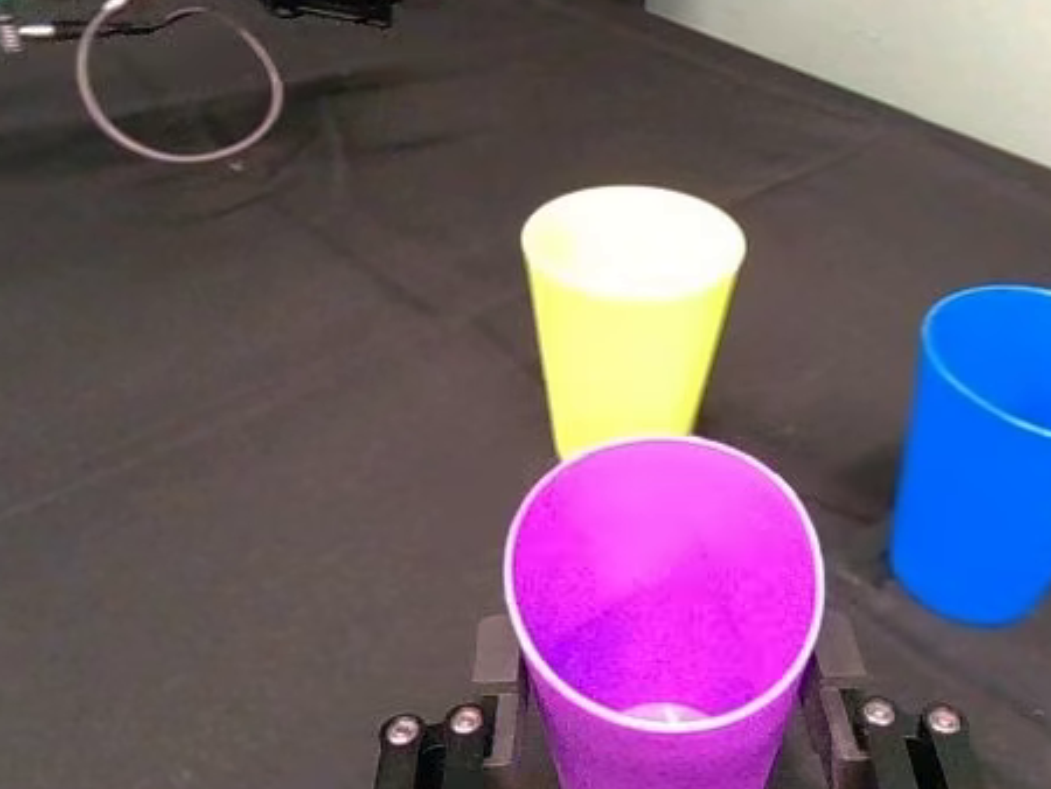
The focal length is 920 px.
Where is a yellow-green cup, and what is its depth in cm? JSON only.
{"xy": [634, 262], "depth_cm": 29.4}
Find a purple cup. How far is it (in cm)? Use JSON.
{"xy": [666, 563], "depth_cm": 19.0}
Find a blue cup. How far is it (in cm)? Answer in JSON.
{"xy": [1049, 400], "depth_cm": 26.4}
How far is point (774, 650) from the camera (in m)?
0.182
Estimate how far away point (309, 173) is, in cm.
47.1
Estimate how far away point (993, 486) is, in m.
0.223
